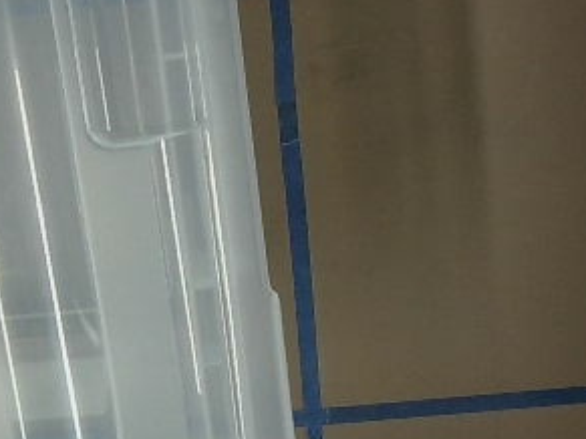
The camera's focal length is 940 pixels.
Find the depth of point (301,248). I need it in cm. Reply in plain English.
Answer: It's roughly 50.0 cm from the lens.
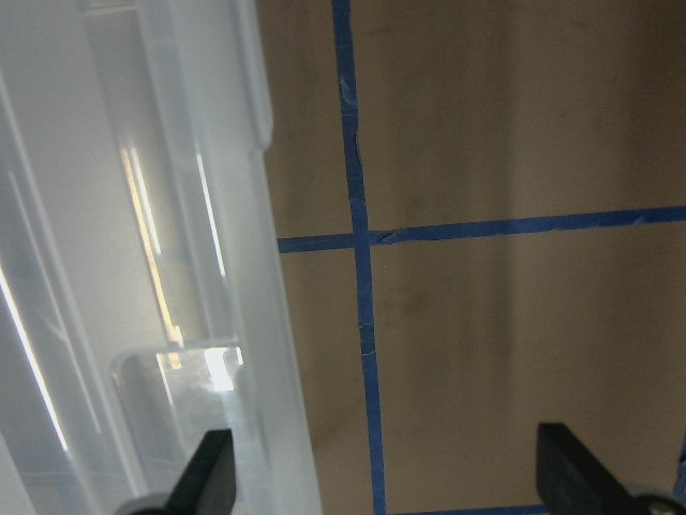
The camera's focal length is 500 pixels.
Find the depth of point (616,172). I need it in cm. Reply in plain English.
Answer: It's roughly 30.2 cm from the lens.
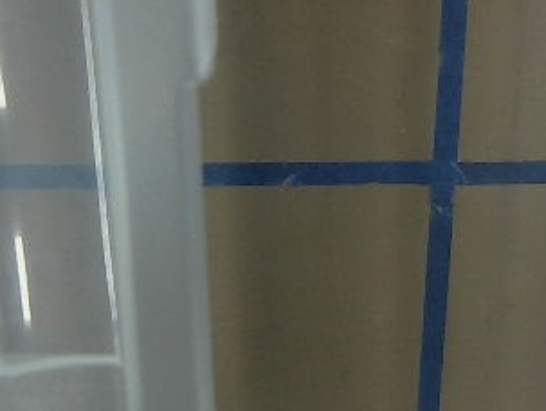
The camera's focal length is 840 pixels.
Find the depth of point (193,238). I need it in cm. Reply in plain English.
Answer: It's roughly 34.3 cm from the lens.
